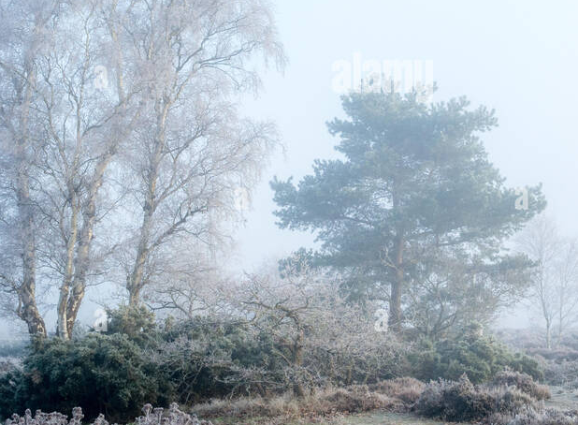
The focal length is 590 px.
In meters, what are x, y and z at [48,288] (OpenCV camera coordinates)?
(-6.08, 1.83, 17.07)

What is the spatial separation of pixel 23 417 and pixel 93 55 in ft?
30.2

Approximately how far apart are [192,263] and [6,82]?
6852 mm

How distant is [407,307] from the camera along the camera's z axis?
890 inches

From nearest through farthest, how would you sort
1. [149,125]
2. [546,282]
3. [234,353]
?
1. [234,353]
2. [149,125]
3. [546,282]

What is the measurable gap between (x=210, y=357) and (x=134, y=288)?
4.29m

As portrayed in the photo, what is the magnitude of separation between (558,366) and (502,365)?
7.13m

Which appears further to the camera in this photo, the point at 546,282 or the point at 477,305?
the point at 546,282

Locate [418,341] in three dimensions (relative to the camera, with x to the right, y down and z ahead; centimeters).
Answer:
(404, 389, 1861)

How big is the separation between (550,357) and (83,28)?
22.7 m

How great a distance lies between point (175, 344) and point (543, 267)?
32509 mm

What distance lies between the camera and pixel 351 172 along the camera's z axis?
23836 mm

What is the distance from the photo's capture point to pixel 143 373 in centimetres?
1337

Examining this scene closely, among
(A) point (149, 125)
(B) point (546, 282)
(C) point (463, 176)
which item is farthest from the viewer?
(B) point (546, 282)

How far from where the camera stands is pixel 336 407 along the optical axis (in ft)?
45.9

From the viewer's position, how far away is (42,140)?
16.6m

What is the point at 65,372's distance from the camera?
13.0 meters

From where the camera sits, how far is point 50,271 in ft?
55.8

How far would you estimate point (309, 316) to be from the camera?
47.2 ft

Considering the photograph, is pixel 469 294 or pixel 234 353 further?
pixel 469 294

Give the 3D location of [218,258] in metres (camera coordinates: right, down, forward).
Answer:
(-1.88, 1.22, 17.69)

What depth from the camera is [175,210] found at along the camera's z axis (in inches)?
691
